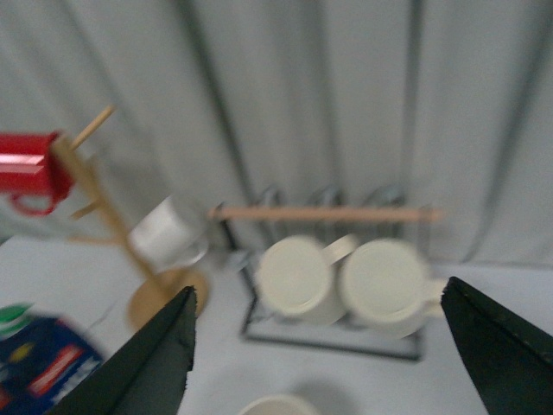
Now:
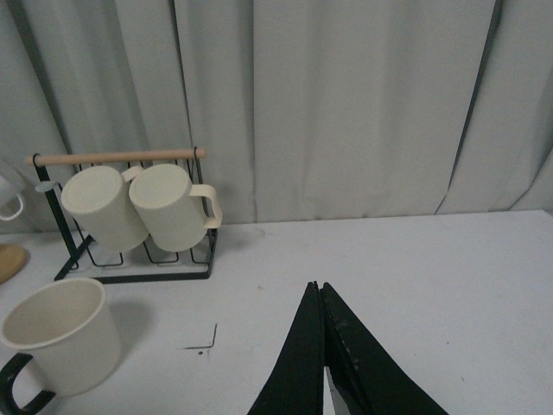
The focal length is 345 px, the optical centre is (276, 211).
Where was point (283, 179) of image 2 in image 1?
[538, 226]
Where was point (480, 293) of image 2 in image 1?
out of view
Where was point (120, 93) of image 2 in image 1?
[315, 121]
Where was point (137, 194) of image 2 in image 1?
[356, 293]
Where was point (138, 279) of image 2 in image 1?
[331, 348]
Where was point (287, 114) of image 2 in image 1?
out of view
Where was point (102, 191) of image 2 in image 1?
[307, 282]
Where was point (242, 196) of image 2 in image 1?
[462, 239]
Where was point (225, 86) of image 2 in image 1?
[481, 108]
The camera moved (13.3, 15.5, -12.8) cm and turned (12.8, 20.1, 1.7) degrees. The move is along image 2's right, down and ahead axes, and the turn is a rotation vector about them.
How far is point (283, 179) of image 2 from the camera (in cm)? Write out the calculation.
Match in image 1: (538, 226)
Lens distortion: small
With the camera's turn undone = (538, 226) rotated by (-12.8, -20.1, -1.7) degrees = (388, 291)
Shift in y = 291 - 179 = 112 px
Pixels from centre = 291 - 211 = 80 px
Depth = (focal length * move down - pixels from centre * move ahead) / shift = (345 * 15.5 - 80 * (-12.8)) / 112 = (5347.5 - (-1024)) / 112 = 6371.5 / 112 = 56.9 cm
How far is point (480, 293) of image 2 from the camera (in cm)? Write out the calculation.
Match in image 1: out of view, so can't triangulate
Depth: about 46.3 cm
